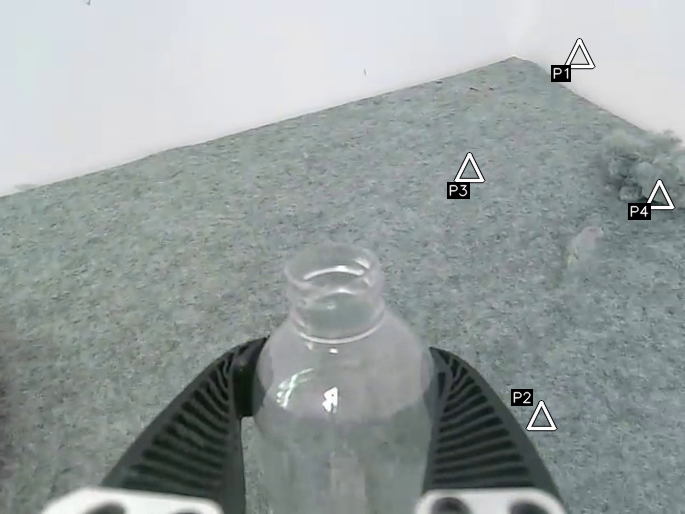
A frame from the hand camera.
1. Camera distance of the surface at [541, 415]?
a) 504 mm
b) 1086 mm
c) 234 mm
c) 234 mm
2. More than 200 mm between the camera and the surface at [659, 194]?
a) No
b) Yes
b) Yes
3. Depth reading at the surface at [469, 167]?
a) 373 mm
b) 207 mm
a) 373 mm
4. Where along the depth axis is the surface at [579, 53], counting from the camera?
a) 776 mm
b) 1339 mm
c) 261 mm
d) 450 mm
d) 450 mm
